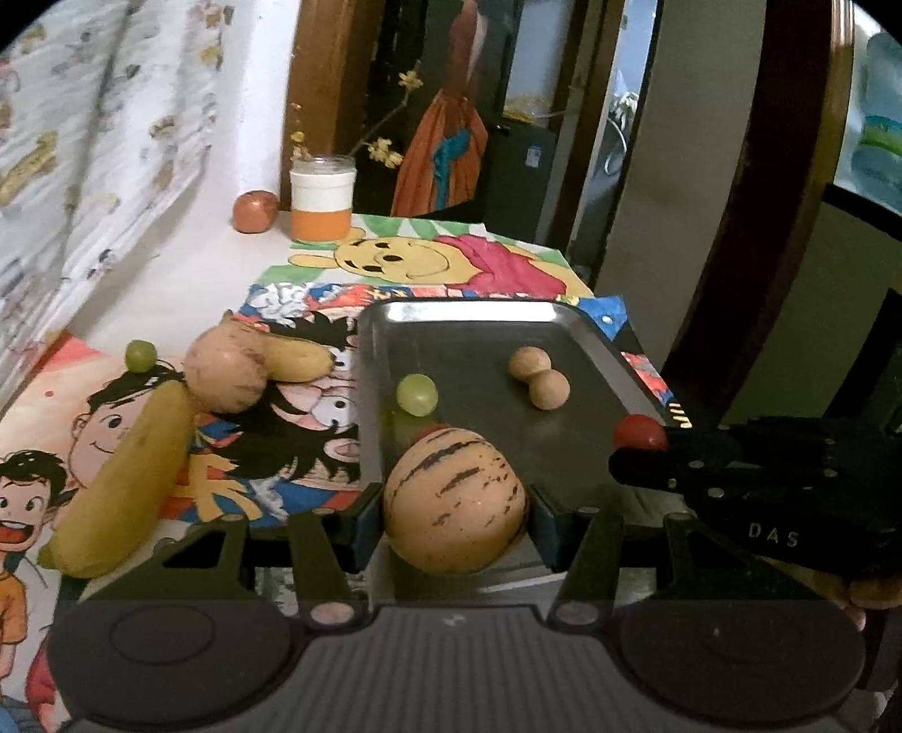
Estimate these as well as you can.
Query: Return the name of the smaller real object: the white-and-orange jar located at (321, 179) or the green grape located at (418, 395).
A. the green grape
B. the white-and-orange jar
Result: A.
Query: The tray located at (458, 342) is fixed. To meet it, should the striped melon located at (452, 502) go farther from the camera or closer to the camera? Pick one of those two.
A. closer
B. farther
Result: B.
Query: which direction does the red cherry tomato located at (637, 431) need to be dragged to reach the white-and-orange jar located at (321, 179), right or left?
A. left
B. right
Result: A.
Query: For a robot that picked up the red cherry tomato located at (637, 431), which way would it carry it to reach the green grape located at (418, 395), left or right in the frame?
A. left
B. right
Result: A.
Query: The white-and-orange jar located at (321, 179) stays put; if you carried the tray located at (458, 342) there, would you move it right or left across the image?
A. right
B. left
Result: B.
